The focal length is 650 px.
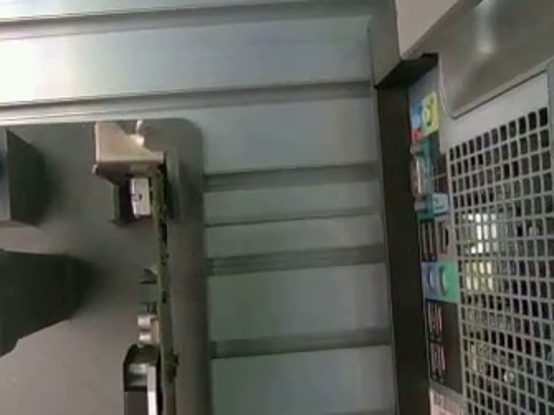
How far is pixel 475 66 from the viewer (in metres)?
0.24

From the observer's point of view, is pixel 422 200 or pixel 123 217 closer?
pixel 123 217

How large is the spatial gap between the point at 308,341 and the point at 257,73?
0.425 ft

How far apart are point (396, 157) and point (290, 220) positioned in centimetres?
5.6

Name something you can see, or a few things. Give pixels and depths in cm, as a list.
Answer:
- gpu (164, 359): 22.2 cm

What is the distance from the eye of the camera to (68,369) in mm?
291

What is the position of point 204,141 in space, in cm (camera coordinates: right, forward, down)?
(-3.5, 31.1, -3.1)

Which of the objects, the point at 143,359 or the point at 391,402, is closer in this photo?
the point at 143,359

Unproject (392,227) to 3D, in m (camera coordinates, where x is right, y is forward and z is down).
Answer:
(0.051, 0.299, 0.009)

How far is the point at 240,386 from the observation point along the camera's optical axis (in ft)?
1.00

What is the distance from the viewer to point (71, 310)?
0.29 meters

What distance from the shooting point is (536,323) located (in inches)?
8.05

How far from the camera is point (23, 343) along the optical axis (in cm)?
29.0

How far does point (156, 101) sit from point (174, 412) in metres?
0.15

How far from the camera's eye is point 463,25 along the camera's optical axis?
23.7cm

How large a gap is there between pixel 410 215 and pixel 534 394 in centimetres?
11.1

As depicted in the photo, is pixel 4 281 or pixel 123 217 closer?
pixel 4 281

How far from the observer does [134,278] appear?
29.8 cm
